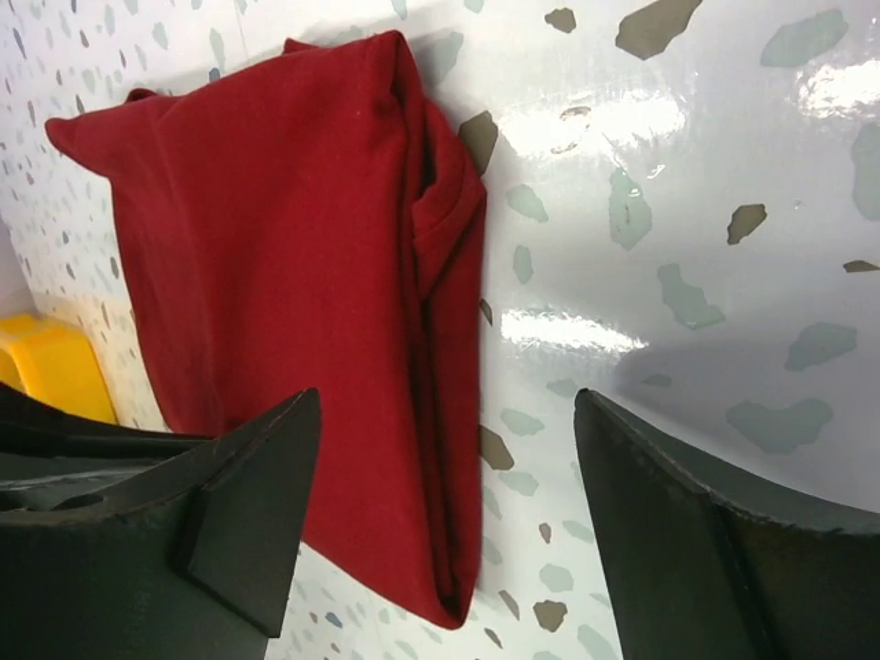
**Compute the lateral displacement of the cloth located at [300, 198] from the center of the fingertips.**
Left 2.0 in.

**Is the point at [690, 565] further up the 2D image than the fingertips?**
No.

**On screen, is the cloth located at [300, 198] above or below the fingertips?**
Above.

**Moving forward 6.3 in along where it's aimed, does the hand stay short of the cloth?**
No.

